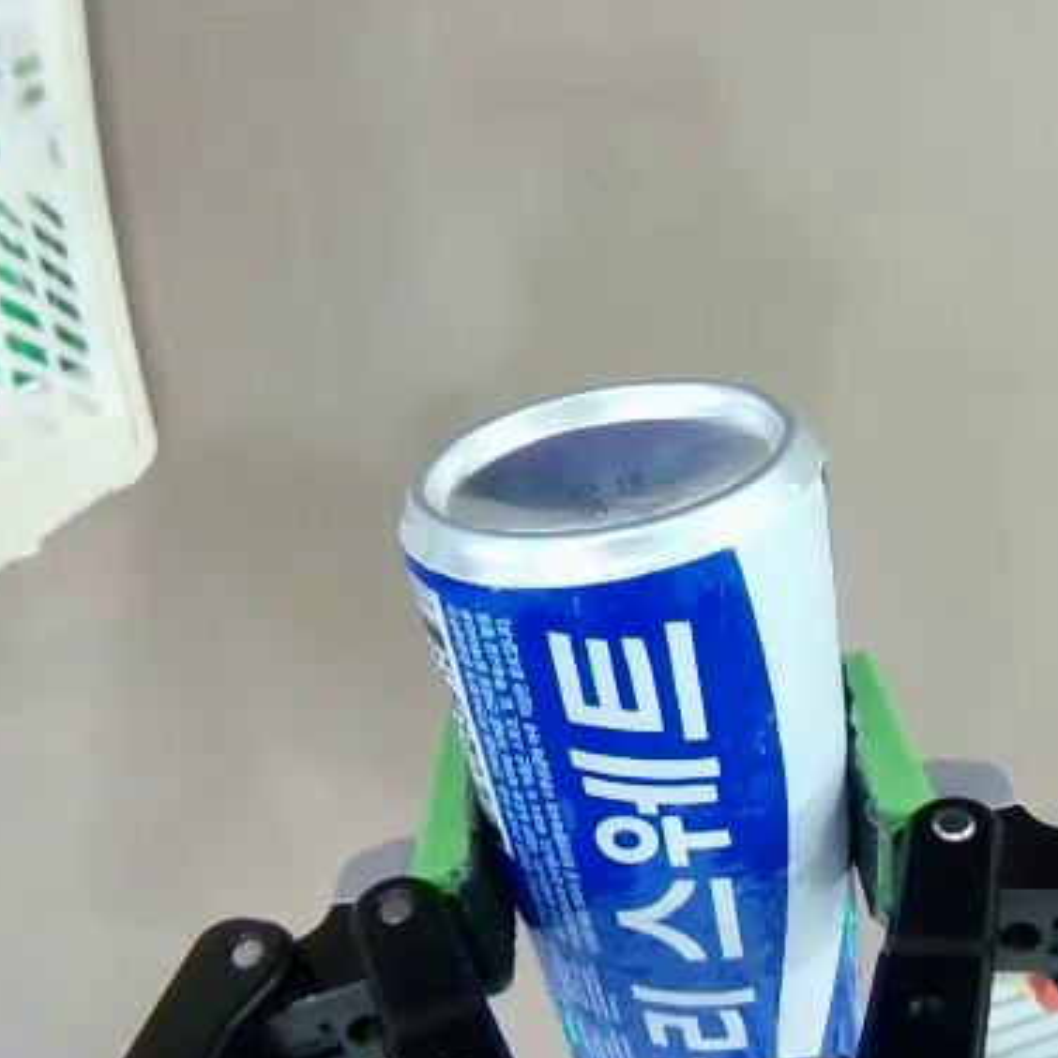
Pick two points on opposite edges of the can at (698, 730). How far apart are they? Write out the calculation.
Physical size ~ 4.6 cm
Endpoints: (468, 755), (846, 715)
Size in pixels = sqrt((846 - 468)**2 + (755 - 715)**2) = 380 px
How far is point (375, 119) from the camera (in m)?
0.346
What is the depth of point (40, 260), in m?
0.296
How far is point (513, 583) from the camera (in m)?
0.102
